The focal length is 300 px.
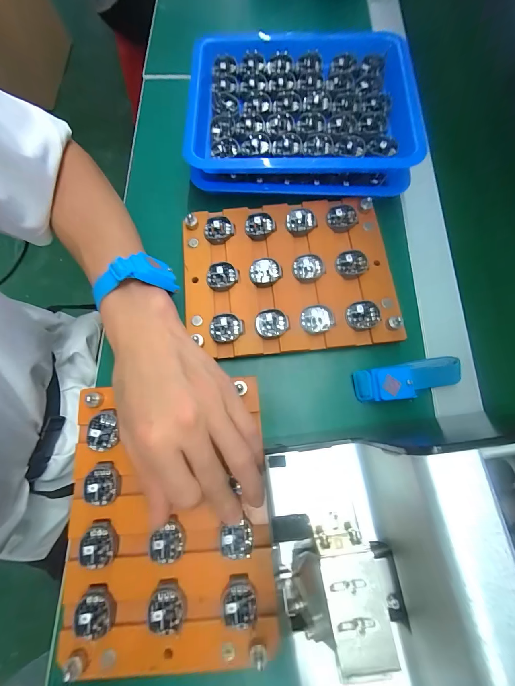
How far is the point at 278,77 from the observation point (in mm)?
289

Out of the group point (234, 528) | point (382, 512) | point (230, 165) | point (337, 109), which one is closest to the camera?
point (382, 512)

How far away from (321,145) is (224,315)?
186 millimetres

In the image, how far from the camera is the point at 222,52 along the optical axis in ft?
0.954

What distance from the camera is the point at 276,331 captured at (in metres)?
0.257

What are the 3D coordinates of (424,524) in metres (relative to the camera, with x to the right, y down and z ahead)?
(0.084, 0.090, 0.161)

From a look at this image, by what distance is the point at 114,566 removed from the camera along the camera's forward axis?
21.6 centimetres

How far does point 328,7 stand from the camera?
58.4 centimetres

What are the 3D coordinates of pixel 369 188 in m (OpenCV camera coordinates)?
(0.107, -0.150, 0.286)

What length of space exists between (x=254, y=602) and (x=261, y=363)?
0.169 metres

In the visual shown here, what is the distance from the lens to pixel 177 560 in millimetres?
218

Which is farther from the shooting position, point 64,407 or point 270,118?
point 64,407

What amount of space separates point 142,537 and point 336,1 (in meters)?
0.930

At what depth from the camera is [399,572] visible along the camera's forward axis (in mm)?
166

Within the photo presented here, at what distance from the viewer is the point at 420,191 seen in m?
0.285

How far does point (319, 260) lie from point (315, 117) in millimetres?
143

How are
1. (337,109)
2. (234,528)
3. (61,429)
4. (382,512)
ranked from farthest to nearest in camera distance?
(61,429) > (337,109) > (234,528) > (382,512)

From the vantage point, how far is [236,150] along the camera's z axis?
27.3 cm

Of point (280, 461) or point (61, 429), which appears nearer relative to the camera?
point (280, 461)

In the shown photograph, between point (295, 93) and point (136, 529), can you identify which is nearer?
point (136, 529)

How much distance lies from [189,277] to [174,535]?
206 millimetres

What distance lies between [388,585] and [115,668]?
188 millimetres

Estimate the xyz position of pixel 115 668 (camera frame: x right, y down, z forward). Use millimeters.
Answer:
(-94, 212, 203)
